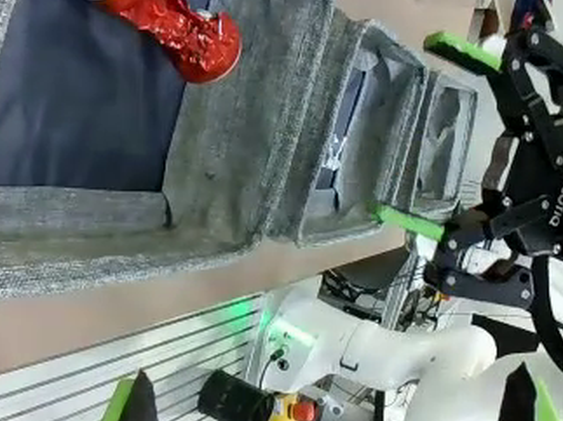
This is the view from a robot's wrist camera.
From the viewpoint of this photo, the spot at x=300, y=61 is 46.5 cm away.
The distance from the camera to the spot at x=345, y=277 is 172.9 cm.
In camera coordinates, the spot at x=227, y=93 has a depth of 49.5 cm.
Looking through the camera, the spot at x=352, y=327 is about 110.4 cm away.
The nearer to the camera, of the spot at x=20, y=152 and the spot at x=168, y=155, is the spot at x=20, y=152.
